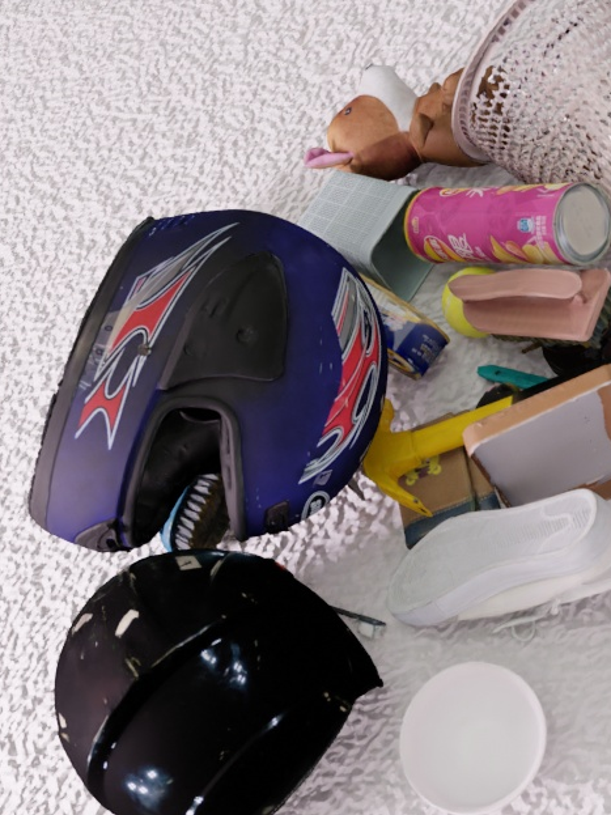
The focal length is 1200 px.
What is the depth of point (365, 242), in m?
1.133
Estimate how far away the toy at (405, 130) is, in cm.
120.1
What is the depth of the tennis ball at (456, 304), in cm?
111.3
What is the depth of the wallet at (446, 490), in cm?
107.2
